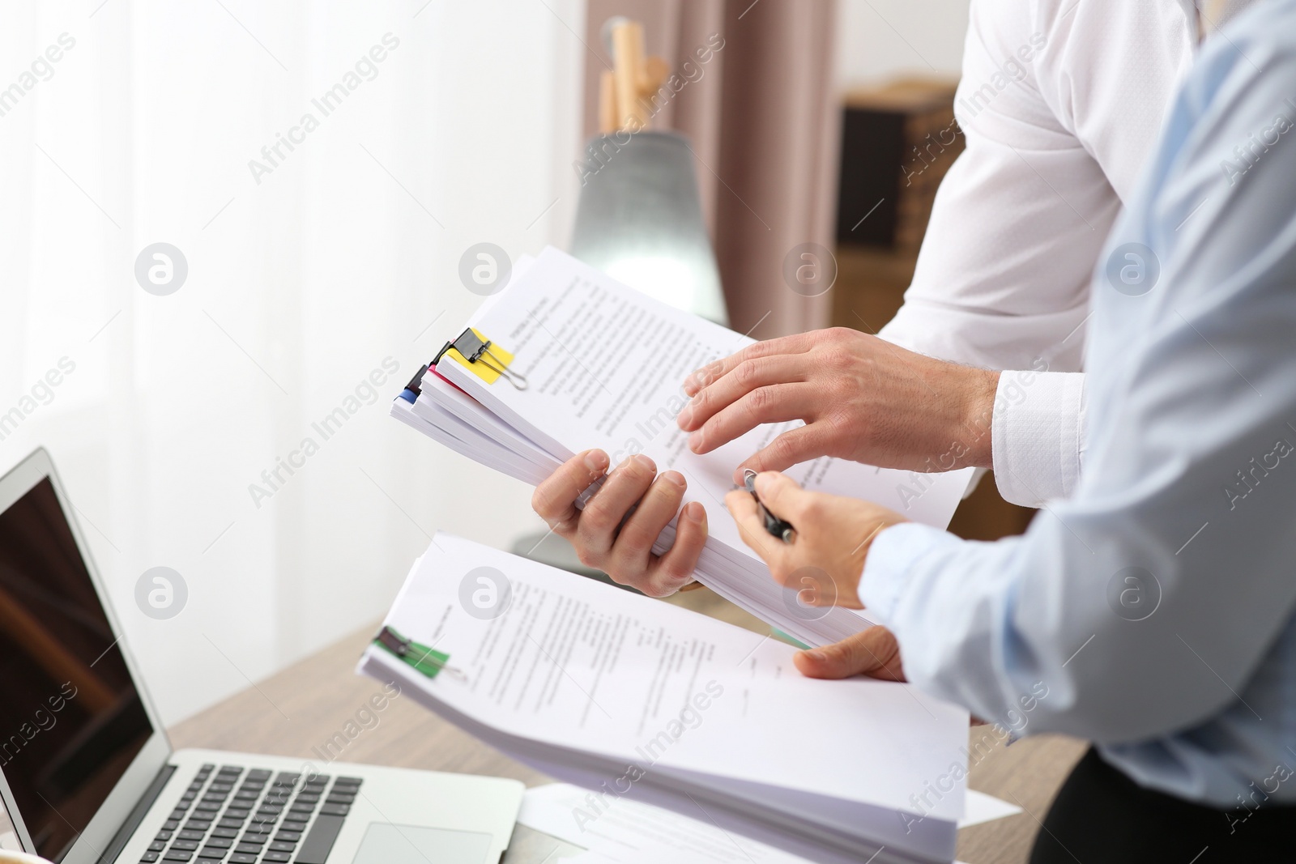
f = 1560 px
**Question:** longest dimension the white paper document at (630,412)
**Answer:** about 28.3 cm

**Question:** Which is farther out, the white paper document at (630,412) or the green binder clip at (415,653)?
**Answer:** the white paper document

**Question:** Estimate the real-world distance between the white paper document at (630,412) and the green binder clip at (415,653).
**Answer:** about 20.6 cm

